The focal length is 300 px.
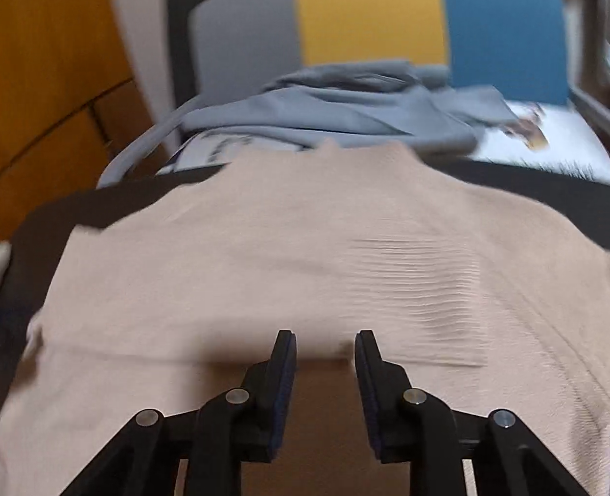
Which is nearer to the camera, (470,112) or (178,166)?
(470,112)

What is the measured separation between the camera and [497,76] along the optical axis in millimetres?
558

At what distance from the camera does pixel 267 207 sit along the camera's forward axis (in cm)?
25.5

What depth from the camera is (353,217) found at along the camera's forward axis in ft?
0.73

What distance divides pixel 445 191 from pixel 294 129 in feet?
1.46

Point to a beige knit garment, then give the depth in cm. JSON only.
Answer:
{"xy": [312, 258], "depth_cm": 20.1}

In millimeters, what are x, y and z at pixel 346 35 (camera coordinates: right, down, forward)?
(98, -550, 632)

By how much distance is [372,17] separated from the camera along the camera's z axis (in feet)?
1.91

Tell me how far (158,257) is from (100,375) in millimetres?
115

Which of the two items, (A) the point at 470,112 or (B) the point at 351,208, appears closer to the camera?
(B) the point at 351,208

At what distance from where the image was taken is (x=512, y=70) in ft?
1.75

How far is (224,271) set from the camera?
21.3 cm

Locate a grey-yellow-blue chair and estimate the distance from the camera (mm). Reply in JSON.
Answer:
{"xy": [370, 8], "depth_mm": 571}

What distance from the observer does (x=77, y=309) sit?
0.23 metres

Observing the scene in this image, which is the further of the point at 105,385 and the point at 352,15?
the point at 352,15

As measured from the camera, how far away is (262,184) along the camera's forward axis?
287 mm

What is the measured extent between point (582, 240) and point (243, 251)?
27.0cm

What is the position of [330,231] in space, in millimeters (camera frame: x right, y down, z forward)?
(18, -12, 216)

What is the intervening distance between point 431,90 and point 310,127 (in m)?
0.32
